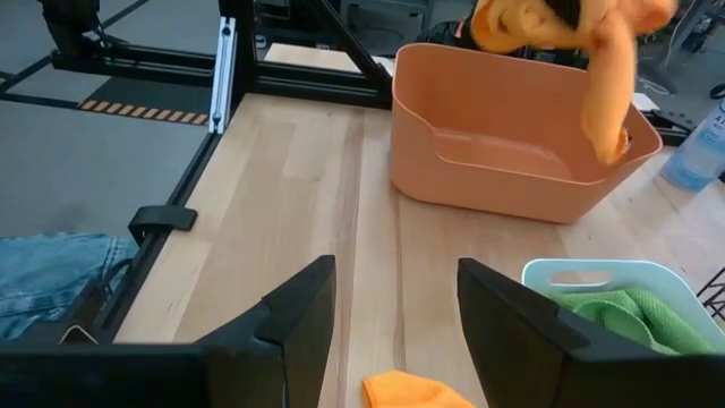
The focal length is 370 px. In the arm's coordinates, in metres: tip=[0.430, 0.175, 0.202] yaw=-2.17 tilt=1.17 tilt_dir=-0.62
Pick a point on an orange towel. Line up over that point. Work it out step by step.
Orange towel: pixel (399, 390)
Going straight down, the gripper lands: below the picture
Error right in the picture ≈ 0.023 m
Error up in the picture ≈ 0.032 m
Picture right, in the arm's axes = (cos(yaw), sin(yaw)) = (cos(-2.17), sin(-2.17)) = (-0.564, -0.826)
Picture up, in the arm's axes = (-sin(yaw), cos(yaw)) = (0.826, -0.564)
Move = error right × picture right + error up × picture up = 0.023 × (-0.564, -0.826) + 0.032 × (0.826, -0.564) = (0.013, -0.037) m
New position = tip + move = (0.430, 0.175) + (0.013, -0.037) = (0.443, 0.138) m
Distance to move = √(0.013² + (-0.037)²) = 0.039 m
Lined up to begin with (within 0.02 m)? 0.039 ≥ 0.02, so no
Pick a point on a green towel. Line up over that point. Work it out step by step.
Green towel: pixel (623, 317)
Going straight down, the gripper lands: below the picture
Error right in the picture ≈ 0.171 m
Error up in the picture ≈ 0.060 m
Picture right, in the arm's axes = (cos(yaw), sin(yaw)) = (cos(-2.17), sin(-2.17)) = (-0.564, -0.826)
Picture up, in the arm's axes = (-sin(yaw), cos(yaw)) = (0.826, -0.564)
Move = error right × picture right + error up × picture up = 0.171 × (-0.564, -0.826) + 0.060 × (0.826, -0.564) = (-0.047, -0.175) m
New position = tip + move = (0.430, 0.175) + (-0.047, -0.175) = (0.383, 0.000) m
Distance to move = √((-0.047)² + (-0.175)²) = 0.181 m
Lined up to begin with (within 0.02 m)? 0.181 ≥ 0.02, so no
